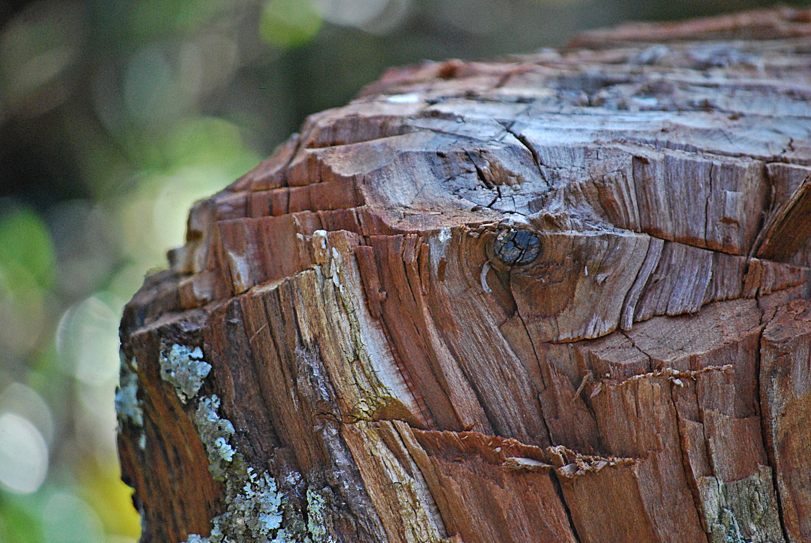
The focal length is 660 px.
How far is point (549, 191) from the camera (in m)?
0.244
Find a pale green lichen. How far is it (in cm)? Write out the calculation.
Pixel: (215, 436)
Edge pixels: (206, 397), (223, 479)
Span in the image = sqrt((223 - 206)^2 + (479 - 397)^2) = 84 px
Actual span: about 3.1 cm
Depth = focal length * actual span / span in the image = 660 * 3.1 / 84 = 24.4 cm
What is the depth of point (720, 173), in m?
0.251
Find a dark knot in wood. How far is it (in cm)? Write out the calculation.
Pixel: (517, 247)
Edge pixels: (493, 246), (540, 248)
Span in the image = sqrt((540 - 493)^2 + (248 - 246)^2) = 47 px
Actual span: about 1.6 cm
Depth = focal length * actual span / span in the image = 660 * 1.6 / 47 = 22.5 cm
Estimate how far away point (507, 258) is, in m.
0.229
